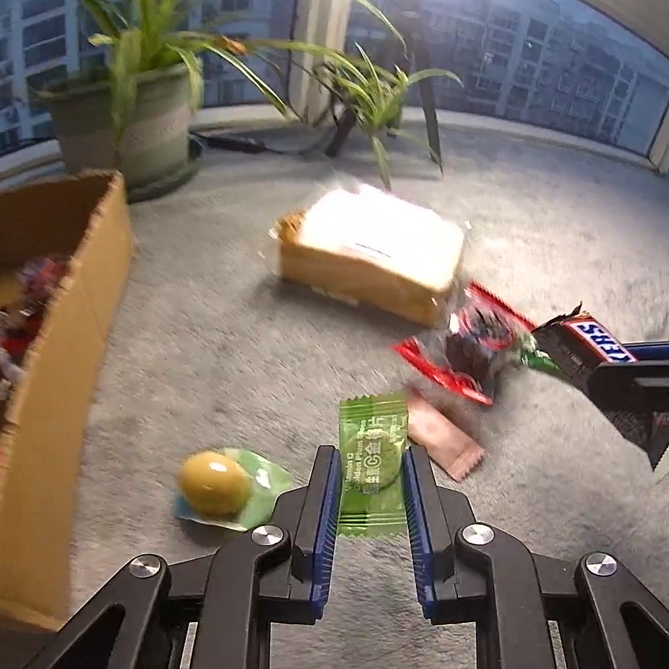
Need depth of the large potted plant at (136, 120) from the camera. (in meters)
0.245m
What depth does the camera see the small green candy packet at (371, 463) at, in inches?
4.9in
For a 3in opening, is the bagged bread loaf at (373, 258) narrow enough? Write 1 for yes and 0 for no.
0
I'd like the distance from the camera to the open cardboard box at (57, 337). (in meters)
0.129m
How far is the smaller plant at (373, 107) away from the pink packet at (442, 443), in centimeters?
30.6cm
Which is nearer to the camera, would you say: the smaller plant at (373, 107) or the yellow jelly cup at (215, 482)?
the yellow jelly cup
